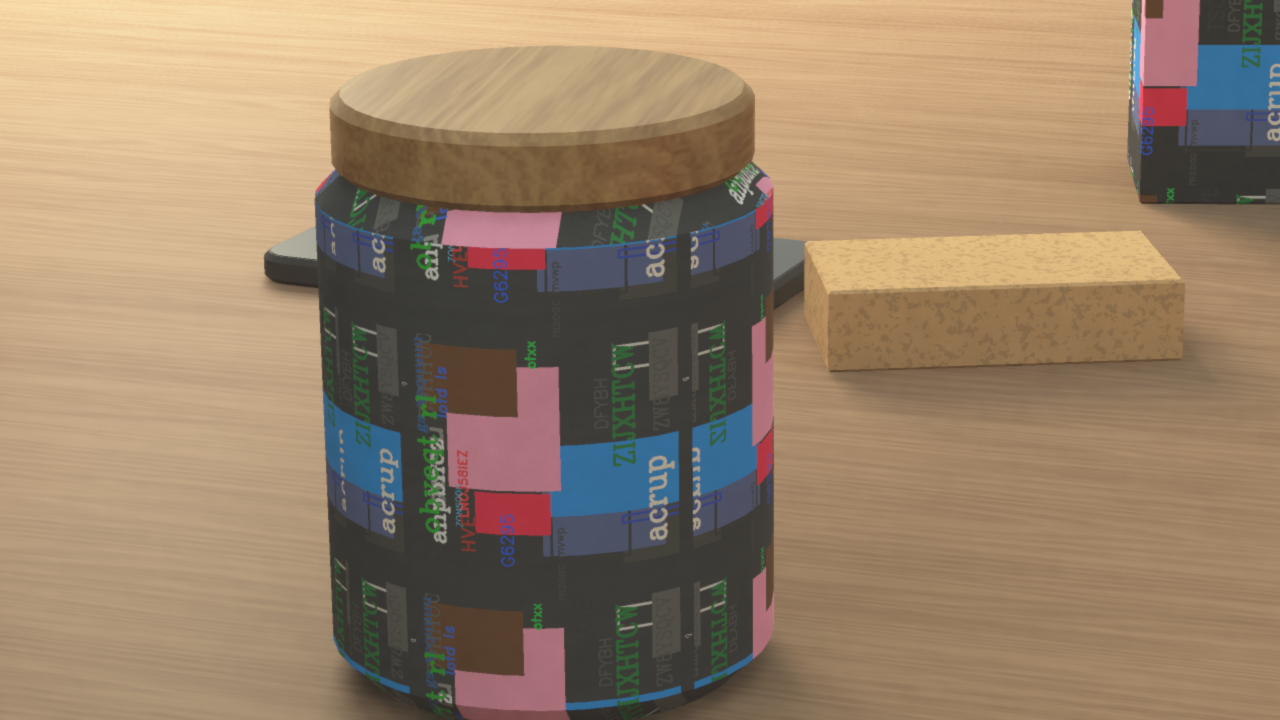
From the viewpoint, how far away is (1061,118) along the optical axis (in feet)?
3.67

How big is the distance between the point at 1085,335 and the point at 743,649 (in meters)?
0.23

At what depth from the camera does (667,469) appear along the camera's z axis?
0.62 metres

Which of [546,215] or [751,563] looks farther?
[751,563]

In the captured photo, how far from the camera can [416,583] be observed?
0.63 m

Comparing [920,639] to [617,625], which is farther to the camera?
[920,639]

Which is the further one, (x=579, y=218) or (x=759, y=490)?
(x=759, y=490)

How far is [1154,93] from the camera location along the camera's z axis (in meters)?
1.00

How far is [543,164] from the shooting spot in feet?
1.96

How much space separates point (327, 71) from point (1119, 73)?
285 mm

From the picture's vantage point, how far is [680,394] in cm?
61.6

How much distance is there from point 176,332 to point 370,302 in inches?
11.14

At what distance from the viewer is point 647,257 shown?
60.5 cm

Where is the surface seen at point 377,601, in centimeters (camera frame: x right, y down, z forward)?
(-5.0, 4.6, 63.5)

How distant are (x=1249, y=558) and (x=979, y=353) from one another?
0.482 ft

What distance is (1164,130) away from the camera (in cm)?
99.9

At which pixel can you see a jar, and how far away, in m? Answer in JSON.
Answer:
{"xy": [548, 381], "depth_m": 0.607}

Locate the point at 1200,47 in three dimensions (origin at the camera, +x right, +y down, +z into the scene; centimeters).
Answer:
(16.7, -9.3, 99.1)
